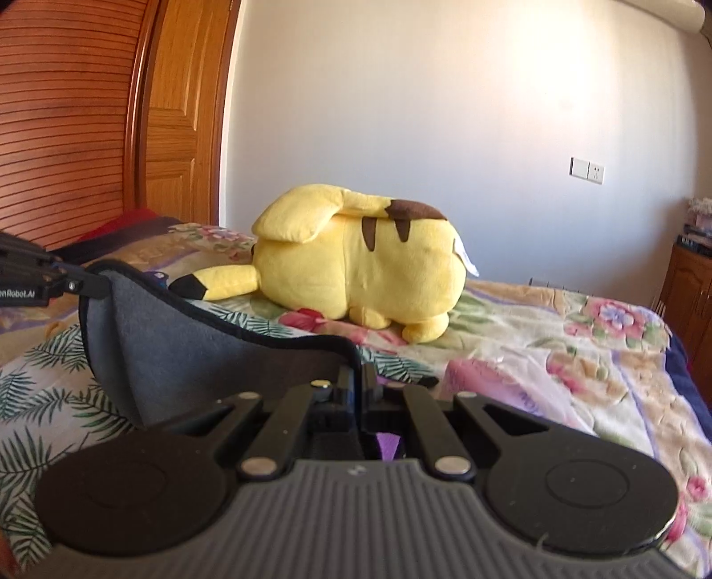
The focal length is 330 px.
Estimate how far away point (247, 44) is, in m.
1.389
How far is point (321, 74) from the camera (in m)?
1.345
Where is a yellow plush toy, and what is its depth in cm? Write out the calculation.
Location: (337, 252)
Opposite edges: (317, 310), (342, 188)
Size in pixels = √((342 - 317)² + (310 - 188)²) = 125 px
Real size ≈ 20.6 cm
Distance from the camera = focal length × real size / size in pixels = 330 × 20.6 / 125 = 54.4 cm
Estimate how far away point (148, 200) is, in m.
1.246
